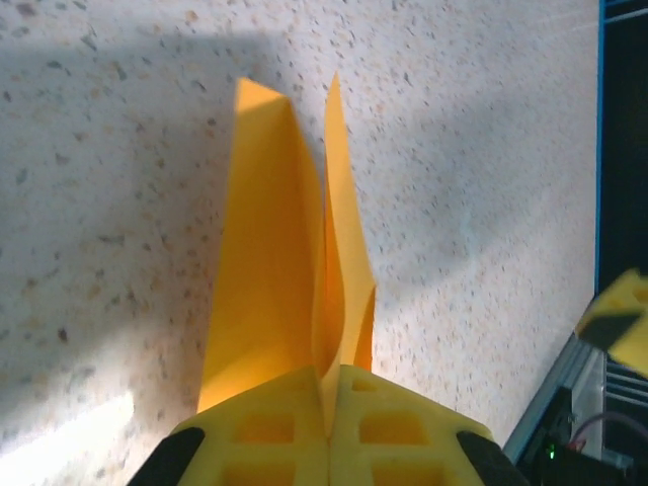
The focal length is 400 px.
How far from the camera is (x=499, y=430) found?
31.4 cm

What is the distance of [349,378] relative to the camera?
8.1 centimetres

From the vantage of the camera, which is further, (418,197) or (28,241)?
(418,197)

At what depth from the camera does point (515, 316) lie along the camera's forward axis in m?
0.319

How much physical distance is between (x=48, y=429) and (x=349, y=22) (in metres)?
0.169

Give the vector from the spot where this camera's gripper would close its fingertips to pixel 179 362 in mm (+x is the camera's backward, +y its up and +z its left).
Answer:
(-26, -2, 45)

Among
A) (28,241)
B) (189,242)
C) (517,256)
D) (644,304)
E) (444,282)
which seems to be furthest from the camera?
(517,256)

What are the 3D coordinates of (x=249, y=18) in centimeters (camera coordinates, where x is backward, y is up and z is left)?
(-12.7, 7.2, 2.4)

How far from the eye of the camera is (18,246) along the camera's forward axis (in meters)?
0.089

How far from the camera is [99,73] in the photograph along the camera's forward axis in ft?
0.322

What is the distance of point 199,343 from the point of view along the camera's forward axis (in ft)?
0.405

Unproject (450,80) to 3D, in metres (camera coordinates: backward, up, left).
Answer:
(-0.218, 0.090, -0.070)

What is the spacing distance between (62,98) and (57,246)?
0.116 ft

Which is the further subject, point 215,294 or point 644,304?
point 644,304

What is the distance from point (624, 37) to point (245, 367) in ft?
1.973

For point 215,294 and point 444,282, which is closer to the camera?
point 215,294

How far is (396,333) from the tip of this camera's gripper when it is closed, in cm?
11.3

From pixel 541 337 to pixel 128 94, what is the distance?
39.5 centimetres

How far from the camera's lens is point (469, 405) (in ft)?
0.884

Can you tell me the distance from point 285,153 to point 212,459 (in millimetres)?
102

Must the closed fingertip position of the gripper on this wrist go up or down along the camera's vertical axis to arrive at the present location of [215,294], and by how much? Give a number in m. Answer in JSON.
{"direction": "up", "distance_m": 0.018}

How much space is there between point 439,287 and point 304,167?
12.6cm

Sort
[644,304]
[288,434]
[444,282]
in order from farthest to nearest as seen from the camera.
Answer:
[444,282] > [644,304] > [288,434]

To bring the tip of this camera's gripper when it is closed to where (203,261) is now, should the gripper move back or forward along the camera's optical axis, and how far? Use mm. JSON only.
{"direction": "forward", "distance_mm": 29}

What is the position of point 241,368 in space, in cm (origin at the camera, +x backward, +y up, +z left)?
(-13.1, -4.2, 2.7)

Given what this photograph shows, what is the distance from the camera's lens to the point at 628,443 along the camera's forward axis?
1.984 ft

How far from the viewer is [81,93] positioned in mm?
96
